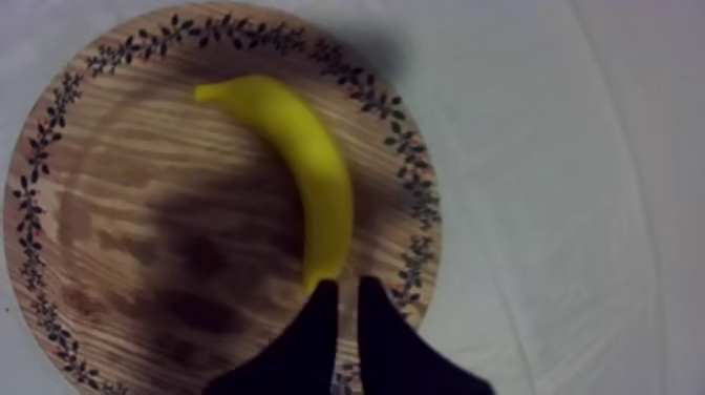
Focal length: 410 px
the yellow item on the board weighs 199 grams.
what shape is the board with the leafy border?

round, like a disc

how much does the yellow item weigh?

it weighs 199 grams.

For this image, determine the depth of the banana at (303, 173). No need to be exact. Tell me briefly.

Roughly 230 millimetres.

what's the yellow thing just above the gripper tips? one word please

banana

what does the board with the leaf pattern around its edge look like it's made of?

wood, with visible grain

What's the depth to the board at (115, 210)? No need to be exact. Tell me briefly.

Estimated at 225 millimetres.

